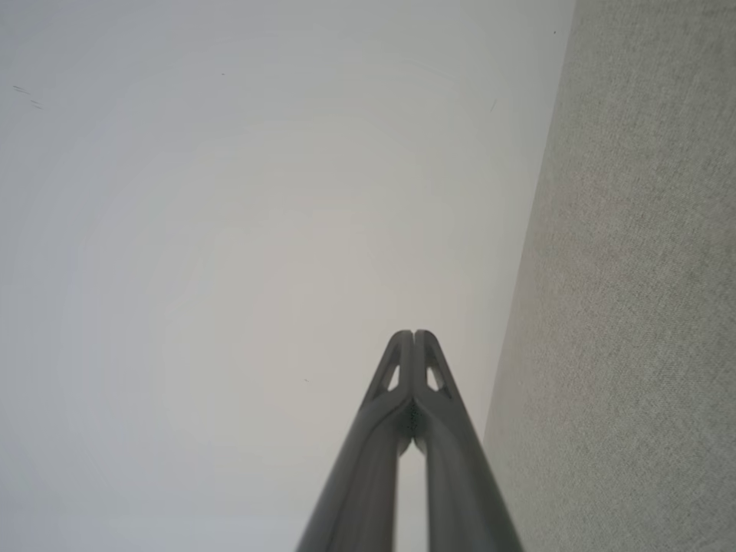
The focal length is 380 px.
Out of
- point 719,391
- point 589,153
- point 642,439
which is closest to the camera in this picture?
point 719,391

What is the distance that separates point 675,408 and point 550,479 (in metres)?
0.172

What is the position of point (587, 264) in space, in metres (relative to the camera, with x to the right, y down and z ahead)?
(0.143, -0.007, 0.231)

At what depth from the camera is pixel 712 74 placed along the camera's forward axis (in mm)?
132

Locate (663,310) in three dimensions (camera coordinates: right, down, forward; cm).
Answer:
(13.8, 1.6, 16.1)

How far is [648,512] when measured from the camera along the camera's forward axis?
0.171 meters

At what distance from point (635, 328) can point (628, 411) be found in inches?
1.81

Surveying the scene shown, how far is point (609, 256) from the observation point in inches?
8.13

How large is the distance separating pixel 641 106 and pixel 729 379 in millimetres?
138

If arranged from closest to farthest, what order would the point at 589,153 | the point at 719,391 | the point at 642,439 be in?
the point at 719,391
the point at 642,439
the point at 589,153

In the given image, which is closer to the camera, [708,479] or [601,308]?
[708,479]

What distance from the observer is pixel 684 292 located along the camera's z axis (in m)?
0.148

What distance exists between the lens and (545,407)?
0.299 meters

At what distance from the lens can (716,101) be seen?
0.428ft

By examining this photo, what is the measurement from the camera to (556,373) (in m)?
0.277

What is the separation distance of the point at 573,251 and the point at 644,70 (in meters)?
0.120

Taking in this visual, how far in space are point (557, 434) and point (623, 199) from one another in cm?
18.3

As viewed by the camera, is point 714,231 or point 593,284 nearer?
point 714,231

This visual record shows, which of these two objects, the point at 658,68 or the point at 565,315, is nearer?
the point at 658,68

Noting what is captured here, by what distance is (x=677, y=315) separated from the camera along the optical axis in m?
0.152

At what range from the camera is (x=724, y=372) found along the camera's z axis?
129mm

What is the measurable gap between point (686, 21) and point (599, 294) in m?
0.142

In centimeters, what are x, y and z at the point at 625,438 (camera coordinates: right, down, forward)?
(14.0, 8.9, 19.1)
